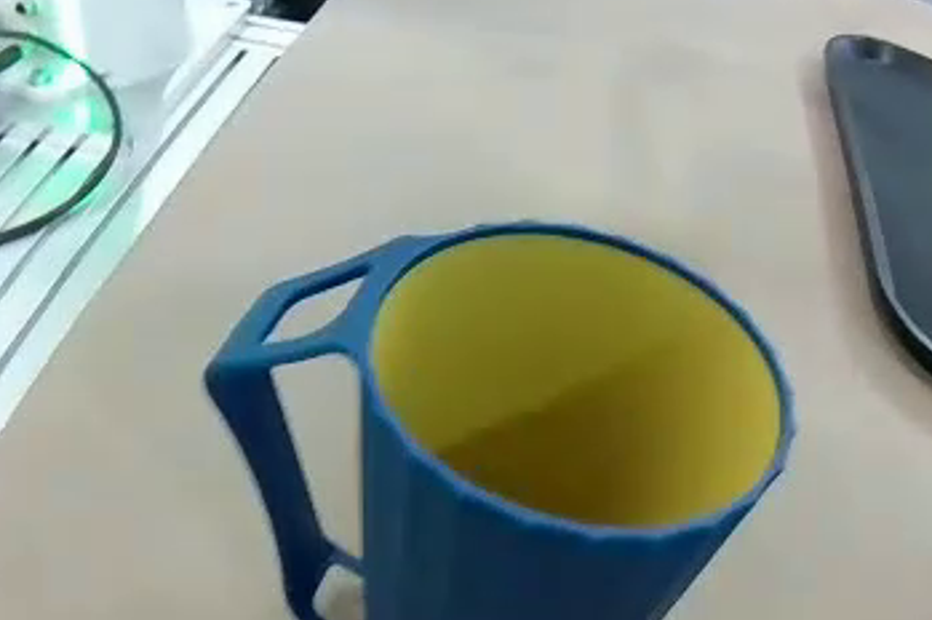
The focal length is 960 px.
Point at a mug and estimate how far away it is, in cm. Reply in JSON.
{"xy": [578, 412], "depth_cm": 21.8}
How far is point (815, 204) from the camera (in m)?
0.45
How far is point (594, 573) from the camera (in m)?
0.15
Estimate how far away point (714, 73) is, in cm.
52.4
